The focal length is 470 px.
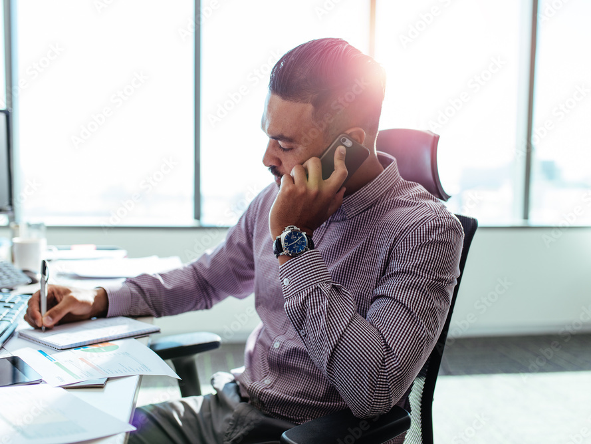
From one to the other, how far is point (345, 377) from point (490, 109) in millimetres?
3035

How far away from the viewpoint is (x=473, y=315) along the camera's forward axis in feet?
10.4

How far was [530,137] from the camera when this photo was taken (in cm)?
334

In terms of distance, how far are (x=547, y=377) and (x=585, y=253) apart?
3.64ft

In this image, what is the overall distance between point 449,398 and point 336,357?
1764mm

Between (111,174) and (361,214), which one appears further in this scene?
(111,174)

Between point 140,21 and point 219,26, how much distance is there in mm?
480

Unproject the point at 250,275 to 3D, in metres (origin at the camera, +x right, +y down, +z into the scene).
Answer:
(-0.13, 0.15, 1.33)

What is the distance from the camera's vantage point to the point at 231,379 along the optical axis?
3.82 ft

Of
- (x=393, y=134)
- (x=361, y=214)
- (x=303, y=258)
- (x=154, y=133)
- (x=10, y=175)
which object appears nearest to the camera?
(x=303, y=258)

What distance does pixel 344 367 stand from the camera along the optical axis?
0.79 metres

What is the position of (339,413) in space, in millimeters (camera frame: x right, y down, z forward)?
(72, 315, 774)

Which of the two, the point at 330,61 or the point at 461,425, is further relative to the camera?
the point at 461,425

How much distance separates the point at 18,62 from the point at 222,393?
2687mm

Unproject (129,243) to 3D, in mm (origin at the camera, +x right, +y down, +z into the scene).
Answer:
(-1012, 134, 2832)

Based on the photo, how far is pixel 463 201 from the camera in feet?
11.2

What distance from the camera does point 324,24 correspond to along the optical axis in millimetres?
3042

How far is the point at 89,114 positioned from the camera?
284 cm

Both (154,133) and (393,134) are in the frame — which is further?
(154,133)

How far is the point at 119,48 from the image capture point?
285cm

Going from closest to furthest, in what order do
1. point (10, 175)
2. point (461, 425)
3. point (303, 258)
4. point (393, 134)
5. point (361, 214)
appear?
point (303, 258) < point (361, 214) < point (393, 134) < point (10, 175) < point (461, 425)

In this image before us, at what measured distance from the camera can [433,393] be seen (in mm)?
983

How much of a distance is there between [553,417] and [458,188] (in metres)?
1.65
